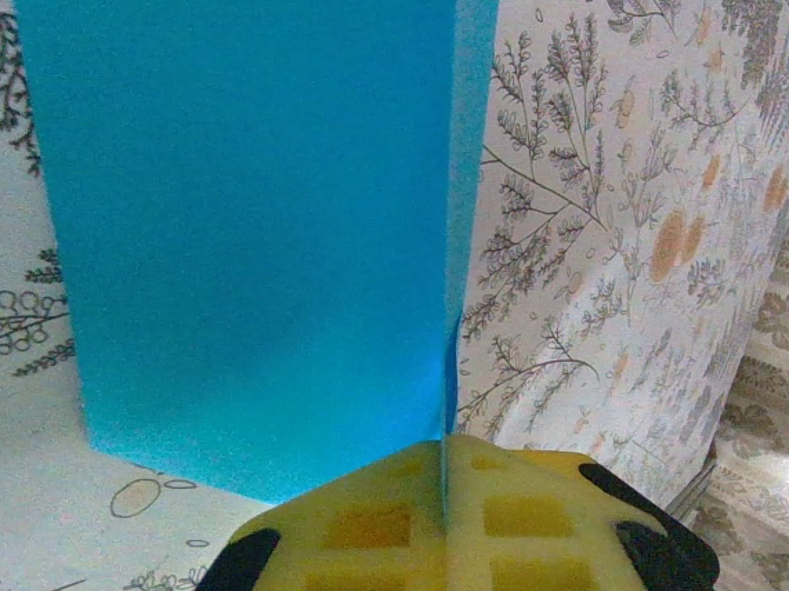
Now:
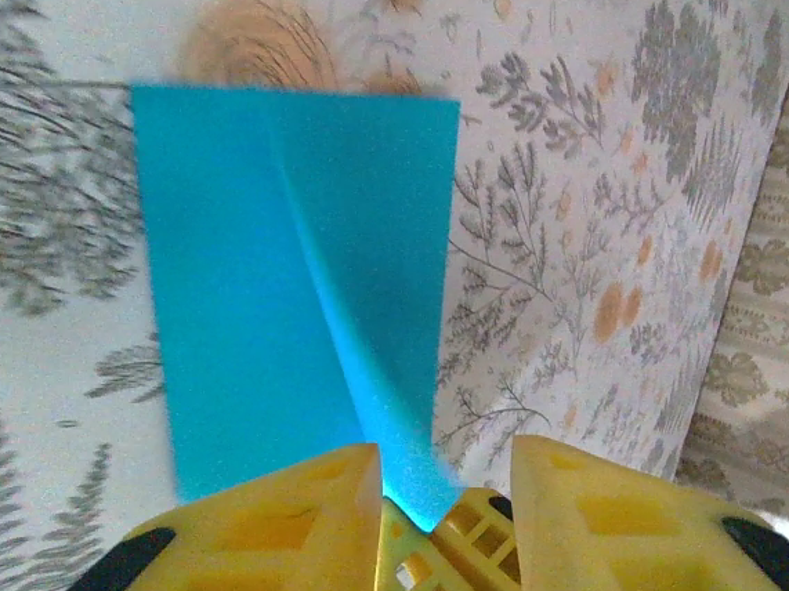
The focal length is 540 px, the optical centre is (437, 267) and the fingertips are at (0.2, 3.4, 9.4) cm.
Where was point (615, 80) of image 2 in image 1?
out of view
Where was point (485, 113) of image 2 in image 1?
out of view
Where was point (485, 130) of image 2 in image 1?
out of view
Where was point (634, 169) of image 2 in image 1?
[708, 67]
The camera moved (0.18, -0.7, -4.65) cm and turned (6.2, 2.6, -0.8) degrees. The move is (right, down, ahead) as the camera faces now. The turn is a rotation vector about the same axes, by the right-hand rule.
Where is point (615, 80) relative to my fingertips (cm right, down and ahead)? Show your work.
Same point in image 1: out of view, so can't triangulate
Estimated depth ≈ 26.3 cm
Right of the camera ≈ 8.8 cm
Down from the camera ≈ -9.2 cm
Offset = (right, down, depth) - fingertips = (8.8, -9.2, 26.3) - (0.2, 3.4, 9.4) = (8.6, -12.6, 16.9) cm
Would the fingertips close on that exact spot? no
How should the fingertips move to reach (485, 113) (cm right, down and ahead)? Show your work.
Same point in image 1: out of view, so can't triangulate
Estimated depth ≈ 19.2 cm
Right of the camera = (x - centre x) × depth / focal length = (485 - 437) × 19.2 / 540 = 1.7 cm
Down from the camera = (y - centre y) × depth / focal length = (113 - 267) × 19.2 / 540 = -5.5 cm
Offset = (right, down, depth) - fingertips = (1.7, -5.5, 19.2) - (0.2, 3.4, 9.4) = (1.5, -8.9, 9.8) cm
Would the fingertips close on that exact spot? no
